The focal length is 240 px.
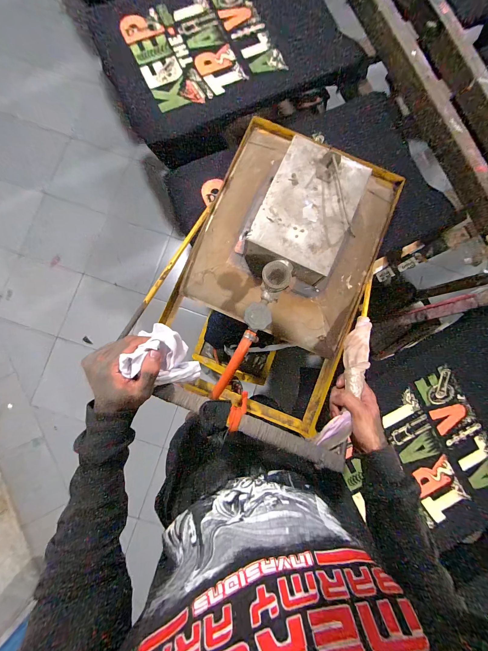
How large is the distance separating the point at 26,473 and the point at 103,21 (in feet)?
6.211

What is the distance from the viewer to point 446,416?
21.46 inches

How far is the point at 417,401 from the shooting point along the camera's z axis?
1.789 ft

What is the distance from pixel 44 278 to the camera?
4.503 ft

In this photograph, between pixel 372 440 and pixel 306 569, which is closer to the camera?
pixel 306 569

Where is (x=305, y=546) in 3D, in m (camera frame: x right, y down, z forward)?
(0.060, 0.215, 0.236)

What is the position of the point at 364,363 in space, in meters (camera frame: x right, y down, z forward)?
(0.203, 0.063, 0.409)

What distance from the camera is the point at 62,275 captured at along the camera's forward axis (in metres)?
1.389

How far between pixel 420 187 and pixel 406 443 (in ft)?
2.211

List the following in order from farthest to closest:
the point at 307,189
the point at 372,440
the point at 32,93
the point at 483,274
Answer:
the point at 32,93 → the point at 483,274 → the point at 307,189 → the point at 372,440

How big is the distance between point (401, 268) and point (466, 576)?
0.788 meters

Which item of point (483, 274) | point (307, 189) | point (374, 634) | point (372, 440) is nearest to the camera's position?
point (374, 634)

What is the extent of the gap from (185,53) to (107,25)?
19.0 cm

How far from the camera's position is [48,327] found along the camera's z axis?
1.373 meters

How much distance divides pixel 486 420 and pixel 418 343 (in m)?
0.234

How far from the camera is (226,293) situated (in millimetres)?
457

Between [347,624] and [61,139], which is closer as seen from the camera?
[347,624]

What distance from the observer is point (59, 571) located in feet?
0.869

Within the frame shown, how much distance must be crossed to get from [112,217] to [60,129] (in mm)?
536

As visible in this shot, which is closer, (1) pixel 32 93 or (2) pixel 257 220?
(2) pixel 257 220

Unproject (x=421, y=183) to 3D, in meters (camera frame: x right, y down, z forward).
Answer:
(0.490, -0.392, 0.670)

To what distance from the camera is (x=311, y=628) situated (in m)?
0.168

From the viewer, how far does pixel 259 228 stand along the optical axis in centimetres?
38.5
